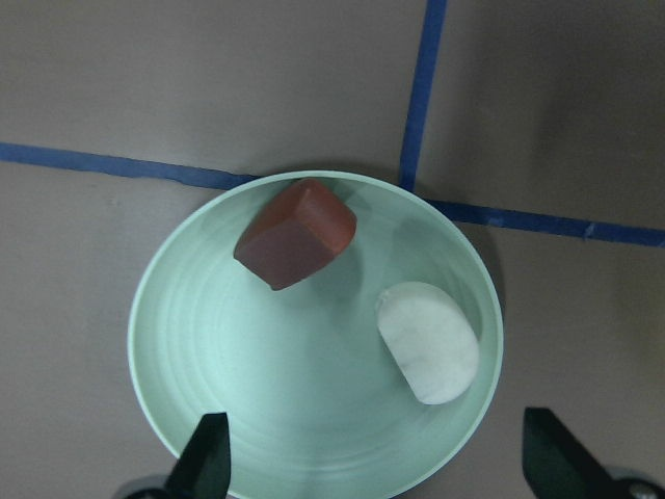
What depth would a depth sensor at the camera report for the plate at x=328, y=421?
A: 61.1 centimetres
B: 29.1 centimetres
B
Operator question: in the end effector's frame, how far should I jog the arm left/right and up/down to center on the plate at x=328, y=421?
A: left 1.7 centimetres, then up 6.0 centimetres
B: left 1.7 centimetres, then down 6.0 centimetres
B
